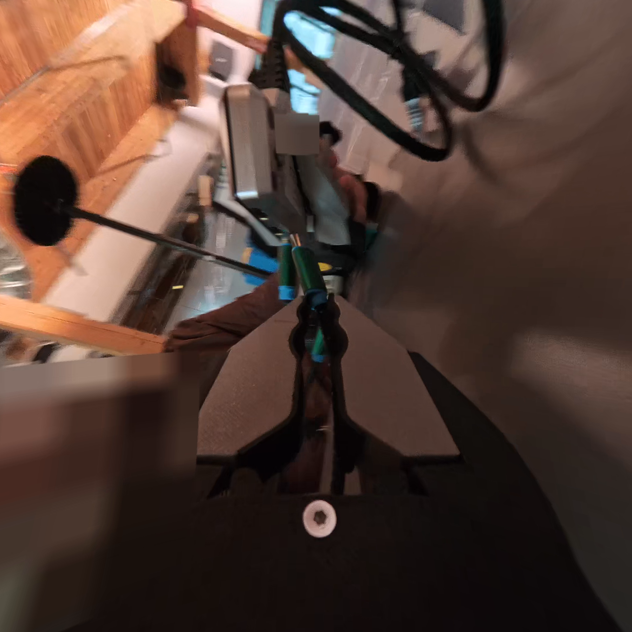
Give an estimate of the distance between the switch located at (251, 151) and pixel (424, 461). 11.1 cm
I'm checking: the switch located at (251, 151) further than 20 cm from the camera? No
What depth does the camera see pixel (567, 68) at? 12.9 cm
